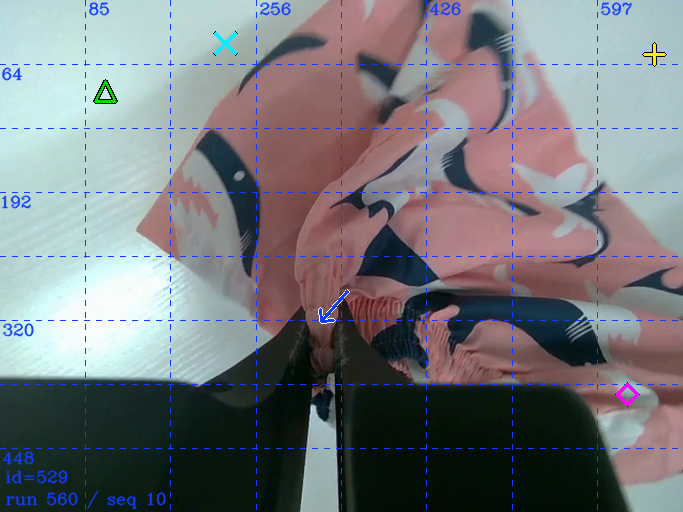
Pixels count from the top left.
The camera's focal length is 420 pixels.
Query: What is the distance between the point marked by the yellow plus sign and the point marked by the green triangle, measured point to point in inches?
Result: 15.1 inches.
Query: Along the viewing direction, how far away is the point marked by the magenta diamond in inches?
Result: 9.1 inches.
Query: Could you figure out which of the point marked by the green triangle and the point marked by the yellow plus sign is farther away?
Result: The point marked by the yellow plus sign.
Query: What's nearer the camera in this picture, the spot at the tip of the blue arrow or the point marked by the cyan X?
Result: The spot at the tip of the blue arrow.
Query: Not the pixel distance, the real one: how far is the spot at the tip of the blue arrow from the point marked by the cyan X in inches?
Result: 7.2 inches.
